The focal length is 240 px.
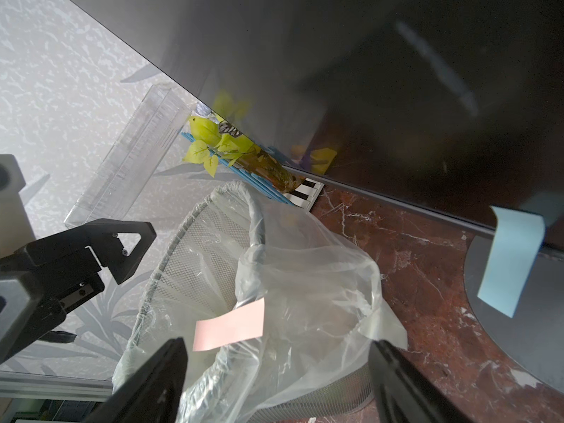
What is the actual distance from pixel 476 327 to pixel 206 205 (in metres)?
0.355

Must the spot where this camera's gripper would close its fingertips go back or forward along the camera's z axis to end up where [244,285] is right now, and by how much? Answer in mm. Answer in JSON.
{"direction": "forward", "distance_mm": 69}

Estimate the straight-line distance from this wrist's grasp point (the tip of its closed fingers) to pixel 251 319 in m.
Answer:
0.062

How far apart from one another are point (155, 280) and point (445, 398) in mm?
343

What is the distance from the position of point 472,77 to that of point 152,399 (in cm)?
13.0

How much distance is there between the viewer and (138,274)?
0.618 meters

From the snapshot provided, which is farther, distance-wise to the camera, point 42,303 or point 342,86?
point 42,303

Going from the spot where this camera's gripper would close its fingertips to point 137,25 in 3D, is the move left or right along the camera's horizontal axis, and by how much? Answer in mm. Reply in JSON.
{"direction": "left", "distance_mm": 111}

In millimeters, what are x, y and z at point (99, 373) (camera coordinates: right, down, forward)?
(-499, 413, 629)

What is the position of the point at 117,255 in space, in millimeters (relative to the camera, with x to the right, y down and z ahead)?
(-173, 43, 244)

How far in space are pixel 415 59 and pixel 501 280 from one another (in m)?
0.143

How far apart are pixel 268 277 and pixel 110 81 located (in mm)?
563

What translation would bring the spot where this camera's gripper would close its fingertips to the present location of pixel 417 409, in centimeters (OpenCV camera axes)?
(3.9, -0.2, -3.0)

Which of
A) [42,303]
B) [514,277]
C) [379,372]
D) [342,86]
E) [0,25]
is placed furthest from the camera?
[0,25]

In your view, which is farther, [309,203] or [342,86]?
[309,203]

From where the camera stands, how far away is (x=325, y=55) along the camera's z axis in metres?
0.097

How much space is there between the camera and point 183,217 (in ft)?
2.092

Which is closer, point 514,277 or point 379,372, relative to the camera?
point 379,372

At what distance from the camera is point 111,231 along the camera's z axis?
0.227 metres

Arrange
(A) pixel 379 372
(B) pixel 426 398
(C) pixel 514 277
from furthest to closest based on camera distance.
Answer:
(C) pixel 514 277, (A) pixel 379 372, (B) pixel 426 398

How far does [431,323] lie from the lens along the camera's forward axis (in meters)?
0.311

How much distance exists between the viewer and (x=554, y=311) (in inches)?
9.32

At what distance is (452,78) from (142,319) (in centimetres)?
36.0

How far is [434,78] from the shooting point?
3.08 inches

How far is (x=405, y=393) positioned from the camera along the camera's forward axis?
70mm

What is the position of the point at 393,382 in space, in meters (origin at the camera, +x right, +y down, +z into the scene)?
(0.035, 0.051, 0.076)

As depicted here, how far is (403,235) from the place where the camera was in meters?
0.387
